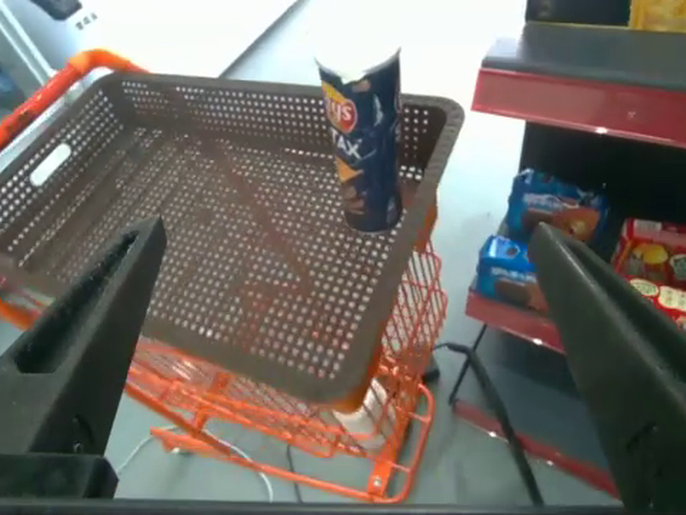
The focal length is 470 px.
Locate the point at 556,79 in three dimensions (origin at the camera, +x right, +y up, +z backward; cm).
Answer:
(19.3, 16.2, -44.4)

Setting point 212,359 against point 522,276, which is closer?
point 212,359

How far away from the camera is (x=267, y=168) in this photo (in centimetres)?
60.9

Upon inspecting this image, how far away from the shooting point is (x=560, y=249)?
0.112 metres

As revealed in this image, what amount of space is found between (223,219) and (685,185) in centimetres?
65.3

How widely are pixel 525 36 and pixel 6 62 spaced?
145.9 centimetres

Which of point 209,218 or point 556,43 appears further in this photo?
point 209,218

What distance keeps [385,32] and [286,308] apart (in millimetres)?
282

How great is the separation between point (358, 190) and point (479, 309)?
0.425 meters

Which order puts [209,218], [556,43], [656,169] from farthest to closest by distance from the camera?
[656,169] → [209,218] → [556,43]

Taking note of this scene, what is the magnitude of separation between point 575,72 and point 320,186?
287 mm

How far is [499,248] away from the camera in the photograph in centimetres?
72.7

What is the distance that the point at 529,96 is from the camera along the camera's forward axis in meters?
0.458

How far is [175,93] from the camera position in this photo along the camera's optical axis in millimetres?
645

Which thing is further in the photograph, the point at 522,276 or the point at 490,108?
the point at 522,276

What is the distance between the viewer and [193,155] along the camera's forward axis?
64.1 centimetres

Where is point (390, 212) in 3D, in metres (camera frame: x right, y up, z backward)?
(0.050, 0.048, -0.509)

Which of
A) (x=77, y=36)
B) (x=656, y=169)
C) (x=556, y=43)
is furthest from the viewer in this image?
(x=77, y=36)

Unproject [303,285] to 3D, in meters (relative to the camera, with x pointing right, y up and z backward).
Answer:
(-0.044, -0.031, -0.519)

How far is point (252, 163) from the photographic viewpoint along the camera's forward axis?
2.023 feet

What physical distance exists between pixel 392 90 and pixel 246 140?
30.7 centimetres

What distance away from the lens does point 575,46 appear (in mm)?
466

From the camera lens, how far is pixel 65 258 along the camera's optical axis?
1.895 feet
